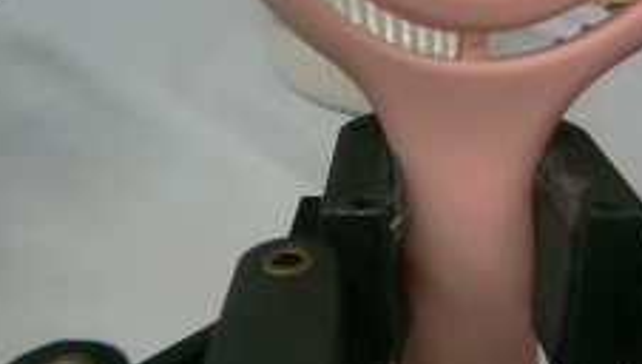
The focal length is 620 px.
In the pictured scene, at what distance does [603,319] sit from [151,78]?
0.365m

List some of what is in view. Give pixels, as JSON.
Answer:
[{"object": "white basket", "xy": [311, 61]}]

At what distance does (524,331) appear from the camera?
0.281 ft

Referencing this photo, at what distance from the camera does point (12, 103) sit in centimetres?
39.5

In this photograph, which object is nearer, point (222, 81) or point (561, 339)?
point (561, 339)

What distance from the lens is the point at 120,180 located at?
318 mm

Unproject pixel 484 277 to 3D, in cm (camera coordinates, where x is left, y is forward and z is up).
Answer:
(-2.2, 8.3, -1.3)

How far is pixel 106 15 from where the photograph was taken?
1.601 feet

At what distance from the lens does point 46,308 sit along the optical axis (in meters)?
0.260

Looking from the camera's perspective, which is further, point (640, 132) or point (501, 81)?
point (640, 132)

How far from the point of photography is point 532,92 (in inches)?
2.79

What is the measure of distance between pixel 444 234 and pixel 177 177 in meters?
0.248

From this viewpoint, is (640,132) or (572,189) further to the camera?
(640,132)

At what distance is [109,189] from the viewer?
314 mm

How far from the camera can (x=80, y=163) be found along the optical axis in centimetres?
33.5

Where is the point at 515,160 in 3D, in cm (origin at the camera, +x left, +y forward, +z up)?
(-2.4, 7.3, 0.3)

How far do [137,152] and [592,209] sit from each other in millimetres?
298
